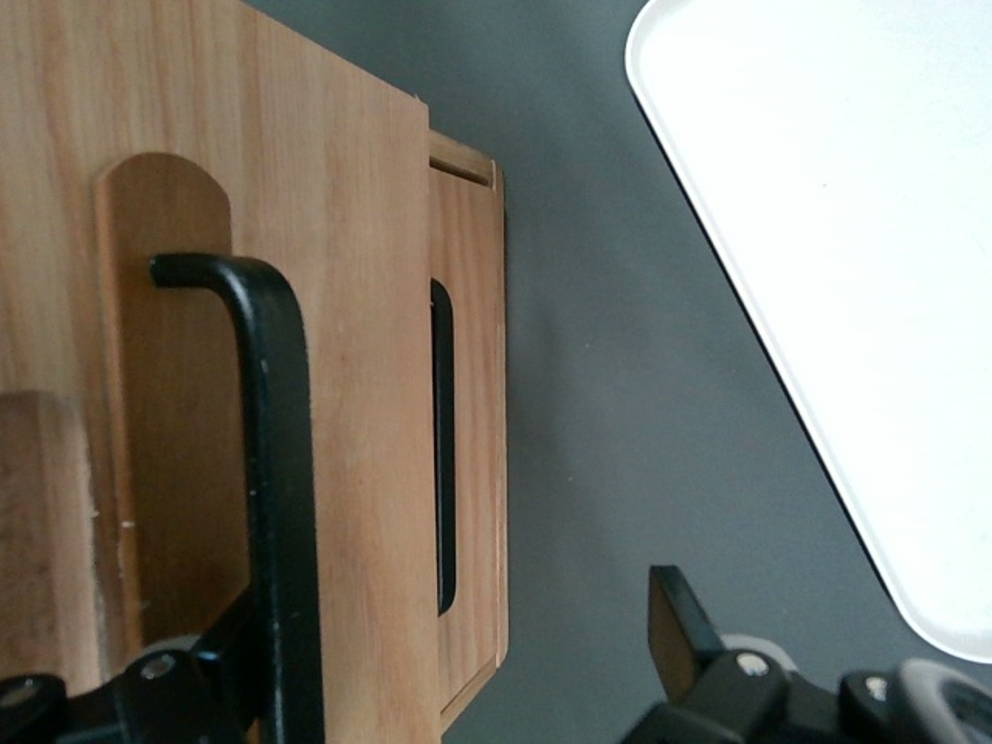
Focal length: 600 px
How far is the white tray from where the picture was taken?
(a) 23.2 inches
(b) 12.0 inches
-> (b)
